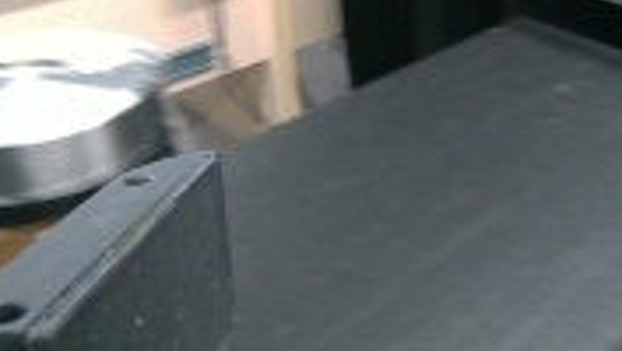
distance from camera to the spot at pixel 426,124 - 15 inches
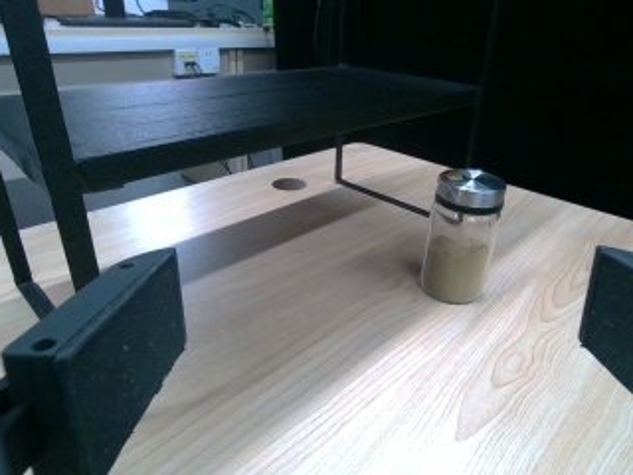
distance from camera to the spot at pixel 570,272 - 21 inches
